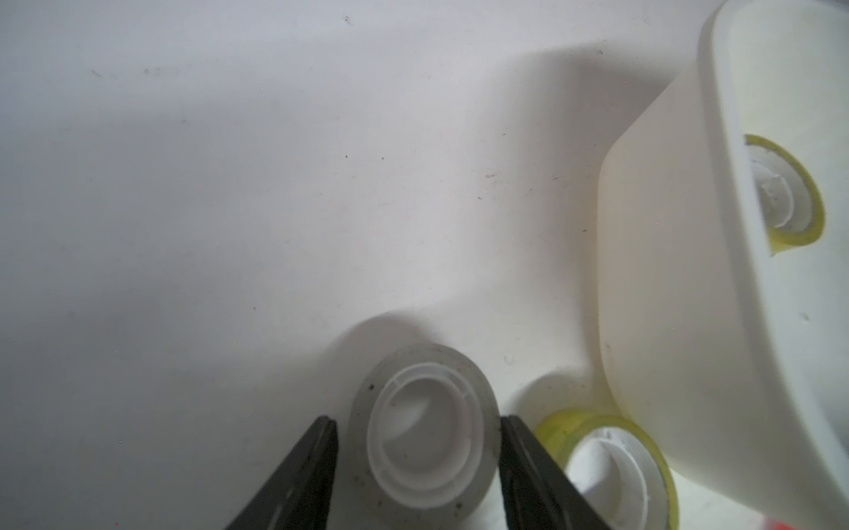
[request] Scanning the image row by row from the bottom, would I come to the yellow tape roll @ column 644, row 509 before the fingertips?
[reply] yes
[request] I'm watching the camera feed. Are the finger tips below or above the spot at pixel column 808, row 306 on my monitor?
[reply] below
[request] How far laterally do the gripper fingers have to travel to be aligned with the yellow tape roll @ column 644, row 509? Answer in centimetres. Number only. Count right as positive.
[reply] 7.2
